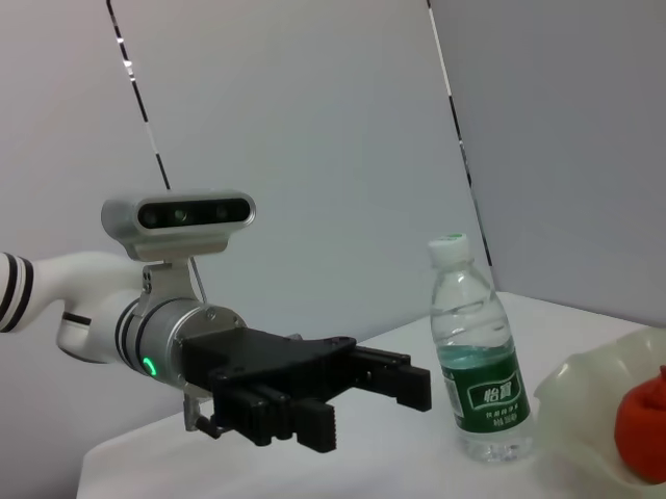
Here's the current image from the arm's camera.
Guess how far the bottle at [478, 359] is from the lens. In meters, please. around 0.48 meters
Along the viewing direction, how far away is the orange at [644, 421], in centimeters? around 41 centimeters
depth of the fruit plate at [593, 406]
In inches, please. around 19 inches
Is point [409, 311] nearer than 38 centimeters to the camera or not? no
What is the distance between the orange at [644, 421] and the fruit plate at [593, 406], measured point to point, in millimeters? around 73 millimeters
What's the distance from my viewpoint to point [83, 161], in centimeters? around 77 centimeters
